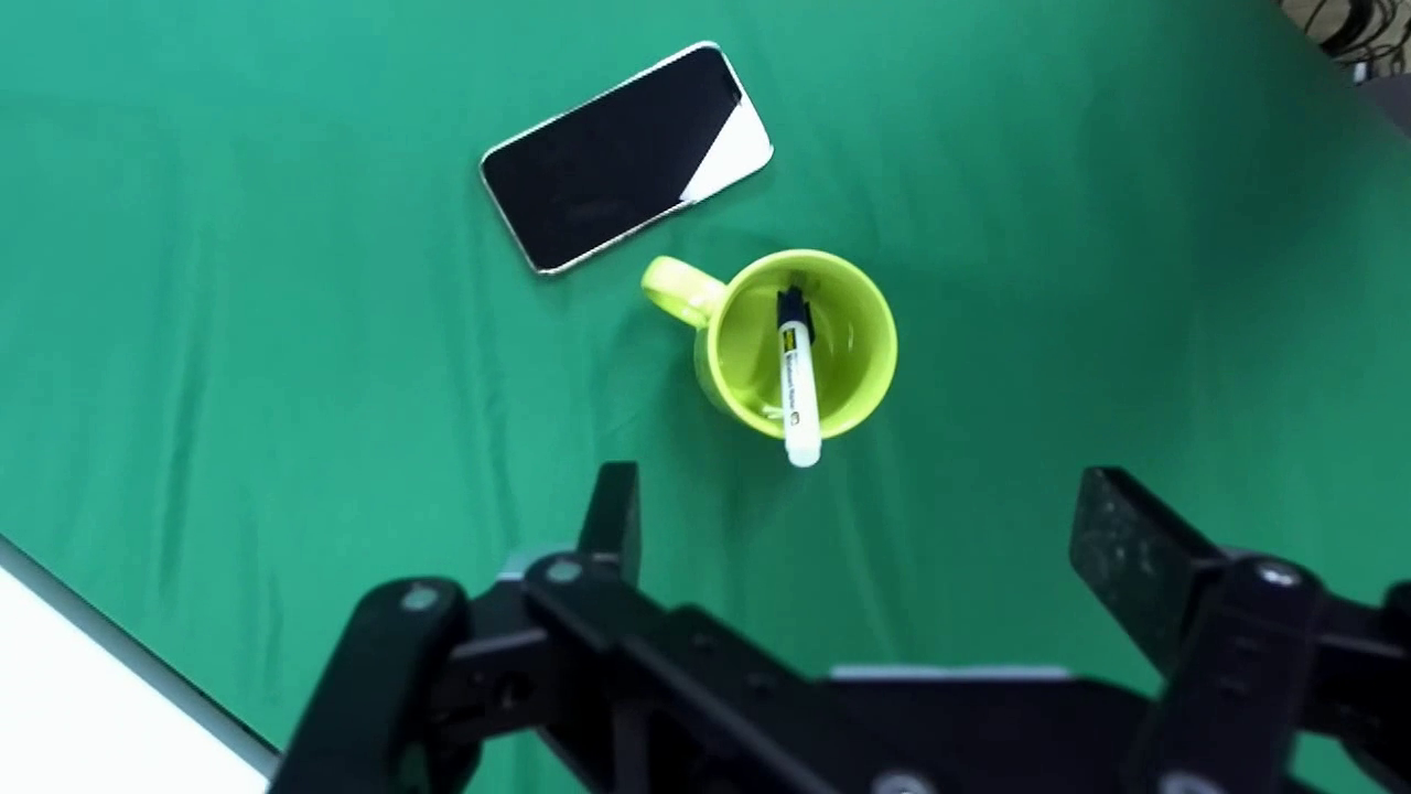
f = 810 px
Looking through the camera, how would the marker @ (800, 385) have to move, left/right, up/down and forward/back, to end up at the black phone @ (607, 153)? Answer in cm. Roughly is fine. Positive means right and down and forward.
[-10, -13, 7]
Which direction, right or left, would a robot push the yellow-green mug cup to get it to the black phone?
left
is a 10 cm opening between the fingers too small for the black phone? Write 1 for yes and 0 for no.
0
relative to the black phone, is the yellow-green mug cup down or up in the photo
down
